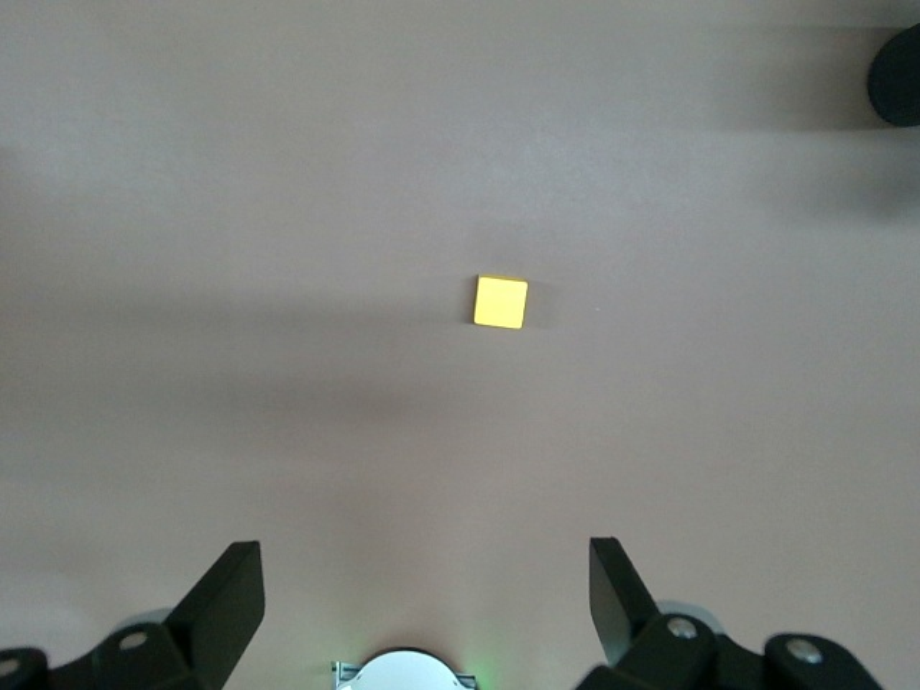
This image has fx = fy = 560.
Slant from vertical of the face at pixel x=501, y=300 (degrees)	87
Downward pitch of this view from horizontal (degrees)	78
